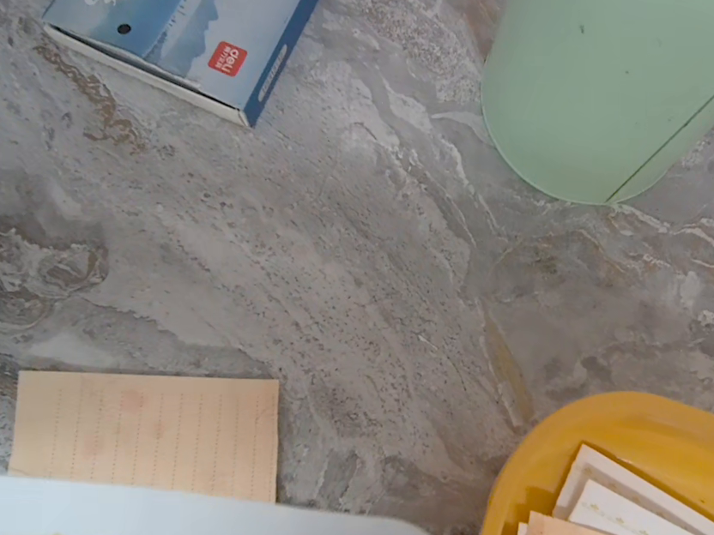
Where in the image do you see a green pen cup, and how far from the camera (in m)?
(666, 13), 0.159 m

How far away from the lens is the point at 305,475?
24.7cm

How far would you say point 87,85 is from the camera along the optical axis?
0.996 ft

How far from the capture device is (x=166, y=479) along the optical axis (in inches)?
9.82

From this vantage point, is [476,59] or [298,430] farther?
[476,59]

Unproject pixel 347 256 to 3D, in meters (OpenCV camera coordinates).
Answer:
(-0.002, -0.004, 0.272)

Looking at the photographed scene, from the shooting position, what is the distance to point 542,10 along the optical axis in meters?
0.198

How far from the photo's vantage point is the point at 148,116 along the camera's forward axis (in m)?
0.298

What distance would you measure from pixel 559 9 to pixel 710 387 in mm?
173

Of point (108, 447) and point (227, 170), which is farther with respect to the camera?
point (227, 170)

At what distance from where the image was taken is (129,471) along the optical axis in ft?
0.824

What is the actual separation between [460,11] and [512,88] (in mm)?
82

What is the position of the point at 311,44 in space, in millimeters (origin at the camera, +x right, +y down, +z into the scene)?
(-20, -104, 303)

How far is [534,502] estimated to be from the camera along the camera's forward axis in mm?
232

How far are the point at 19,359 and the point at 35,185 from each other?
0.075 m

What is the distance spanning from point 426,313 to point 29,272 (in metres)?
0.175

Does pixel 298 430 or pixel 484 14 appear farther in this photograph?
pixel 484 14

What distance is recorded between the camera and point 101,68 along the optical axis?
12.04 inches
